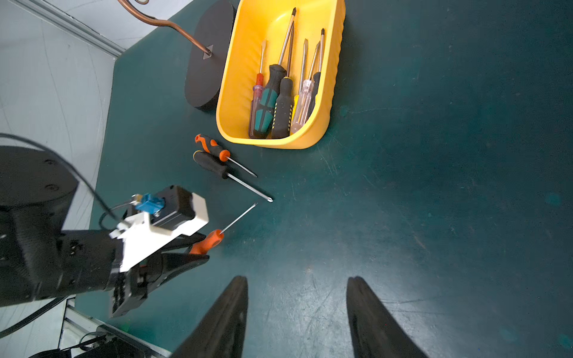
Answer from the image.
Along the direction of approach, how far does the shallow yellow plastic storage box at pixel [263, 16] lie ahead of the tips?
a) 35.5 centimetres
b) 69.4 centimetres
a
Along the direction of approach, how far does the black-handled screwdriver at pixel [209, 163] lie ahead of the tips?
a) 12.1 centimetres
b) 55.4 centimetres
c) 118.4 centimetres
d) 26.0 centimetres
d
Compute the x-y correction (gripper frame, no approach) needed to point the gripper at the shallow yellow plastic storage box at pixel [263, 16].
a) 4.5 centimetres to the left, 16.2 centimetres down
b) 4.5 centimetres to the right, 16.2 centimetres down
c) 4.5 centimetres to the left, 16.2 centimetres up
d) 4.5 centimetres to the right, 16.2 centimetres up
c
Does reaching the black-handled screwdriver at pixel [209, 163] mean moving the hand left or right?
a) left
b) right
a
